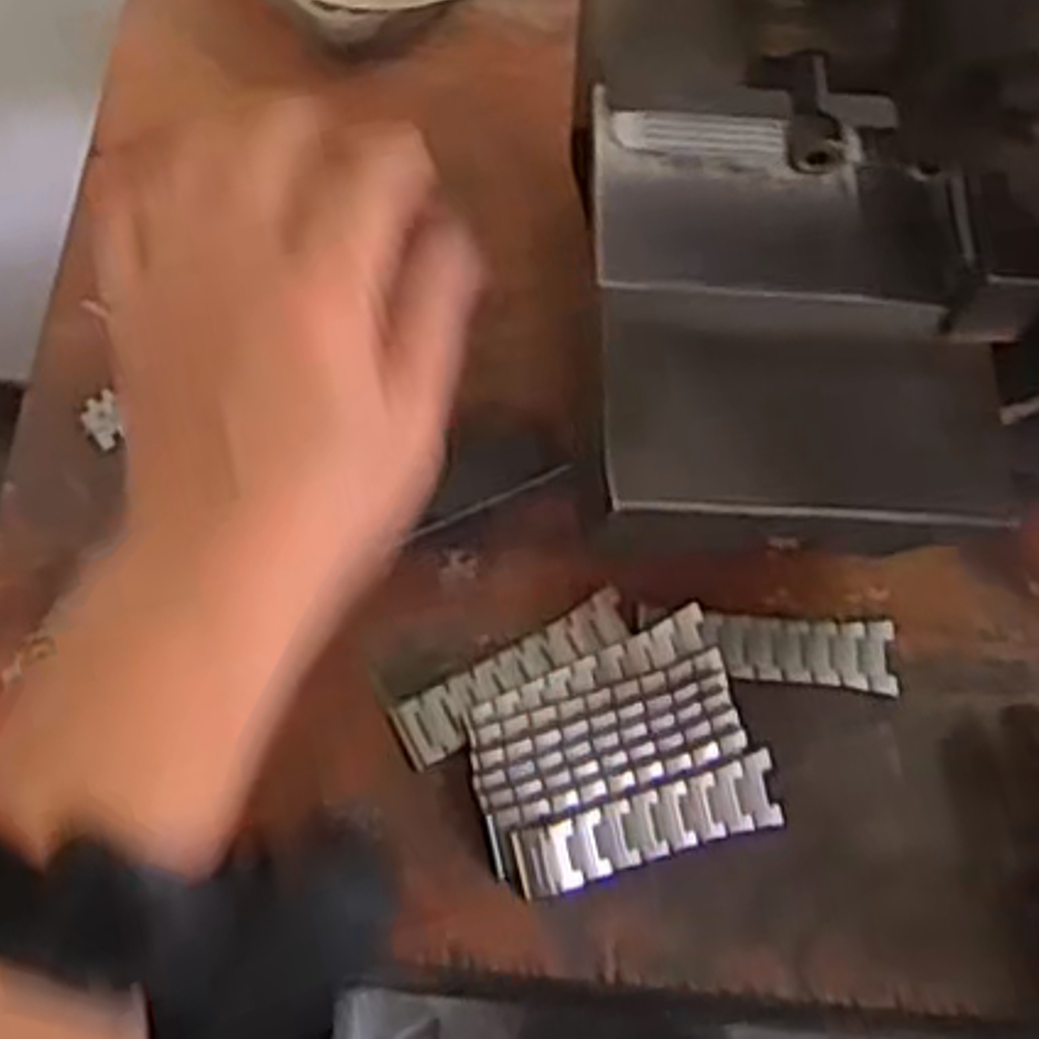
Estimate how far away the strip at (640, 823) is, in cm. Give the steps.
Opposite edges: (497, 875), (772, 789)
Real size ~ 8.3 cm
Size in pixels = sqrt((772 - 497)**2 + (875 - 789)**2) = 288 px
Focal length ~ 1410 px
Depth = focal length * real size / size in pixels = 1410 * 8.3 / 288 = 40.6 cm
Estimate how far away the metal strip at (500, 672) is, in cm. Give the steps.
Opposite edges: (399, 741), (626, 619)
Real size ~ 7.8 cm
Size in pixels = sqrt((626 - 399)**2 + (741 - 619)**2) = 258 px
Depth = focal length * real size / size in pixels = 1410 * 7.8 / 258 = 42.6 cm
